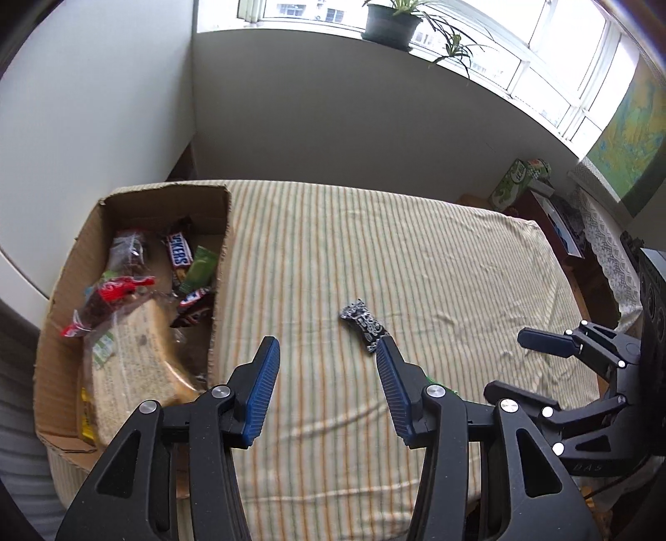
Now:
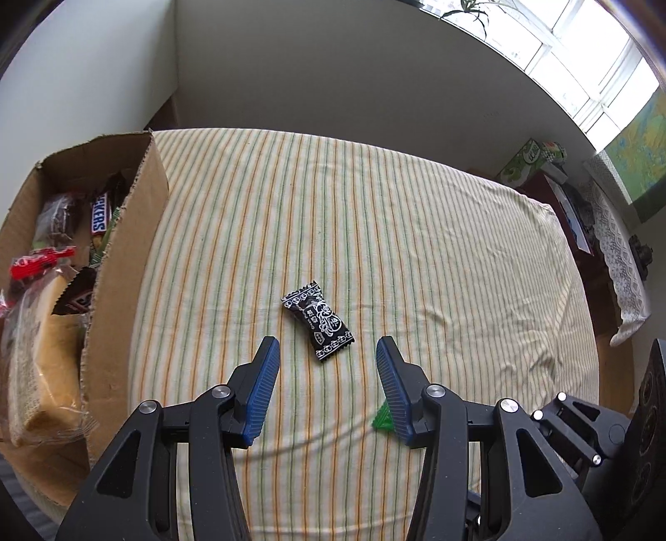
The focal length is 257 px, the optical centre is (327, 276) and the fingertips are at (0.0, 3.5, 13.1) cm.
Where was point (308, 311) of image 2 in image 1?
[359, 319]
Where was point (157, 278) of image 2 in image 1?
[238, 302]
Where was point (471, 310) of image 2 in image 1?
[472, 312]
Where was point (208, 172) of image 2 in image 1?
[263, 219]
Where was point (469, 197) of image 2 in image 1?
[463, 226]
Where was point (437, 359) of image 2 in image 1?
[450, 349]
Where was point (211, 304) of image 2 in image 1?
[286, 319]
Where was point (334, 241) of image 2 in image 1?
[368, 269]
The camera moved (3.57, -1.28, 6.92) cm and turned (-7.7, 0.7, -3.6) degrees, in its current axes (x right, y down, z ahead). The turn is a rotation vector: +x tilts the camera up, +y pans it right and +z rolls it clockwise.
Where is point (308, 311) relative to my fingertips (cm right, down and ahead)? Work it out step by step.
Same point in image 1: (359, 319)
Lens distortion: small
Without the rotation = (359, 319) rotated by (7.7, -0.7, 3.6) degrees = (354, 286)
Shift in x = 354 - 308 = 46 px
Pixels from centre = 354 - 327 = 27 px
Depth = (focal length * move right - pixels from centre * move ahead) / shift = (257 * 3.57 - 27 * 6.92) / 46 = (917.49 - 186.84) / 46 = 730.65 / 46 = 15.9 cm
Right of the camera = (x - centre x) * depth / focal length = (308 - 327) * 15.9 / 257 = -1.2 cm
Down from the camera = (y - centre y) * depth / focal length = (311 - 276) * 15.9 / 257 = 2.2 cm
From the fingertips = (right, down, depth) - fingertips = (-1.2, 2.2, 15.9) - (0.0, 3.5, 13.1) = (-1.2, -1.3, 2.8) cm
Between the fingers? no
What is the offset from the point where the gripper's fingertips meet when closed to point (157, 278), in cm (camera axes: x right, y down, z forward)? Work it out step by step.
Same point in image 1: (238, 302)
Lens distortion: too large to triangulate
Depth by eye: about 15.2 cm
Right of the camera: about -12.0 cm
Down from the camera: about 0.2 cm
From the fingertips = (right, down, depth) - fingertips = (-12.0, 0.2, 15.2) - (0.0, 3.5, 13.1) = (-12.0, -3.3, 2.1) cm
Between the fingers? no
